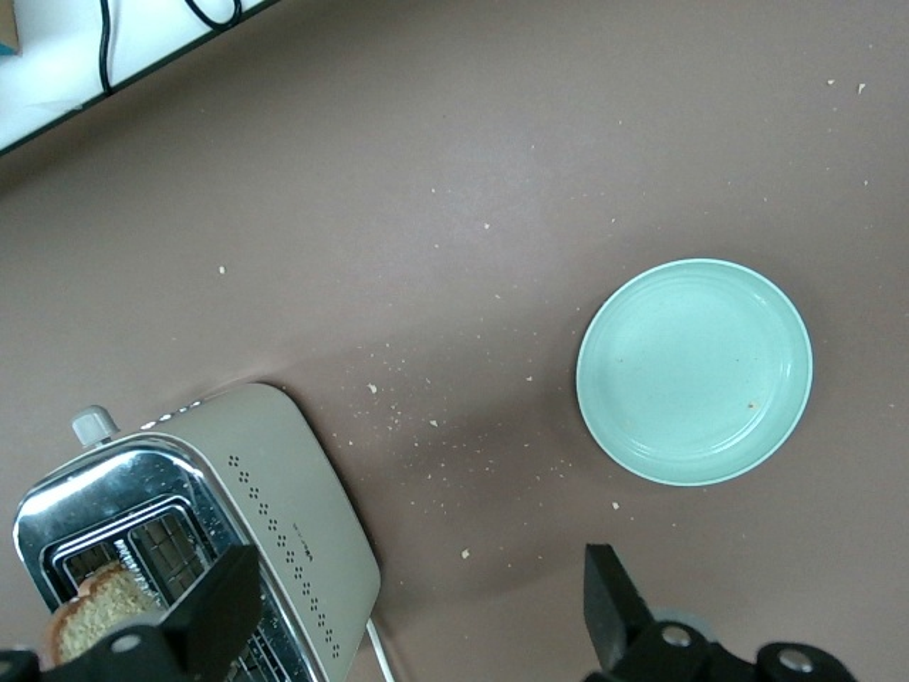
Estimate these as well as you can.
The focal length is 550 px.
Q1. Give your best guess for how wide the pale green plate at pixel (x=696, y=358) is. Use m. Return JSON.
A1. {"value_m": 0.20}

